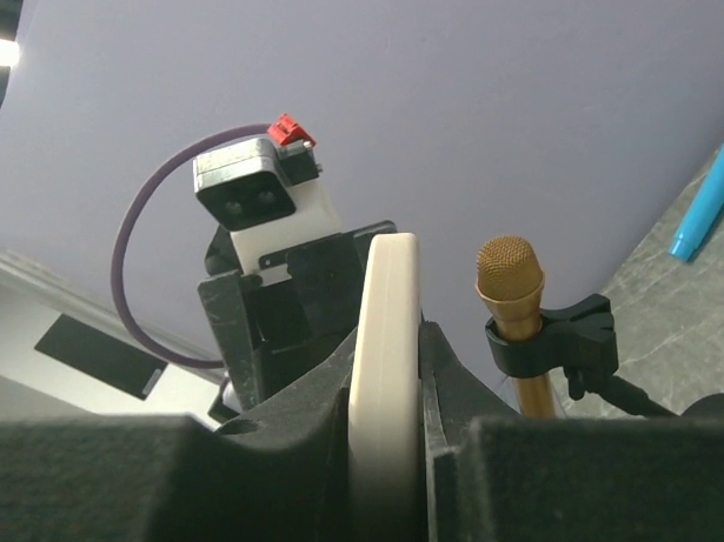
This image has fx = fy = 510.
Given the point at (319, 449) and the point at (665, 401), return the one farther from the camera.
My answer is the point at (665, 401).
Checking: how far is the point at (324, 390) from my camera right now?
0.09 m.
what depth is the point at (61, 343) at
That's 0.97 m.
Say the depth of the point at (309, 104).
Looks like 0.72 m.
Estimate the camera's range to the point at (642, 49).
Looks like 0.65 m.
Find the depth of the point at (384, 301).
Maybe 0.11 m.
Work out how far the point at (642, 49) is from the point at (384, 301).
approx 0.73 m
